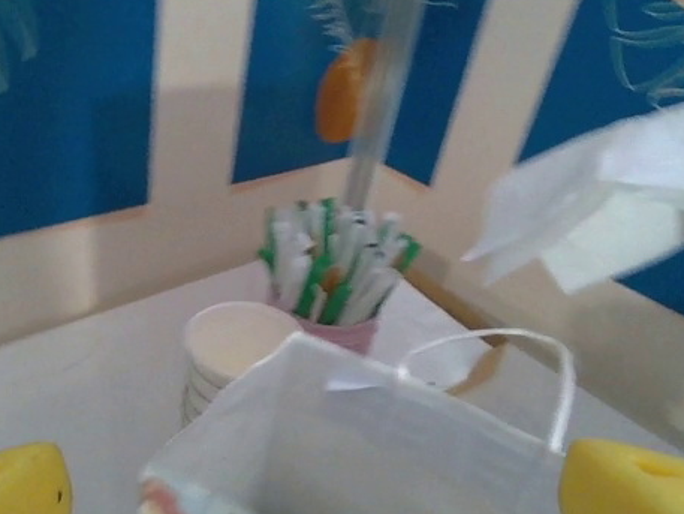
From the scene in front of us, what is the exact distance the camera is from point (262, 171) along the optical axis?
2.687ft

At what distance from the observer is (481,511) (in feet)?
1.005

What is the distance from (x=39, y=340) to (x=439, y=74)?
2.102ft

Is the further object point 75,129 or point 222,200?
point 222,200

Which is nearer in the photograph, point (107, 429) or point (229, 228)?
point (107, 429)

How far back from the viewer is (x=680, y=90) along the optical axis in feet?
2.237

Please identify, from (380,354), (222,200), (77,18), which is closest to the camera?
(77,18)

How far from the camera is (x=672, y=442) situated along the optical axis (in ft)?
2.435

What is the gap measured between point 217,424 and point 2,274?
0.434 meters

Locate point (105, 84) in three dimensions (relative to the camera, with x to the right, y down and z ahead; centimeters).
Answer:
(-23.9, -17.4, 57.7)

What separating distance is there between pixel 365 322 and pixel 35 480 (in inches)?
17.87

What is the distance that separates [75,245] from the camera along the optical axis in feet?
2.101

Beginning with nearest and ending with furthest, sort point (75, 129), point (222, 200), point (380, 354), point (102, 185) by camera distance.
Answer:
1. point (75, 129)
2. point (102, 185)
3. point (380, 354)
4. point (222, 200)

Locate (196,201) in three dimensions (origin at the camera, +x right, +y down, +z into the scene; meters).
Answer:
(-0.188, -0.072, 0.750)

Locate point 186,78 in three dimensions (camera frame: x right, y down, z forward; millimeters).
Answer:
(-175, -200, 648)

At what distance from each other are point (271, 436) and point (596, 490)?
27.8cm

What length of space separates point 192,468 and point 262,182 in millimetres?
601

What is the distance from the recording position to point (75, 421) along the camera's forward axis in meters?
0.554

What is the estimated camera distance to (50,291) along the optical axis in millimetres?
643

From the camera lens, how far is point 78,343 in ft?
2.108

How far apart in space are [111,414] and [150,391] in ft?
0.158

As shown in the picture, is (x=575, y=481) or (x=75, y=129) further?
(x=75, y=129)

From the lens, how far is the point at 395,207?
0.975 metres
